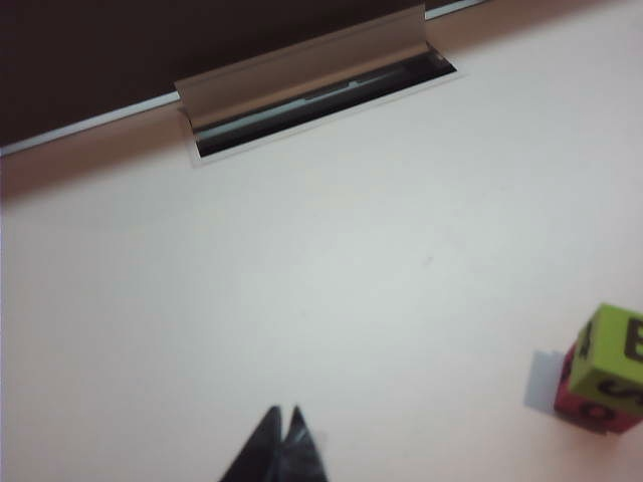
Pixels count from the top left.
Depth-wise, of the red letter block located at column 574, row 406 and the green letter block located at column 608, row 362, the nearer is the green letter block.
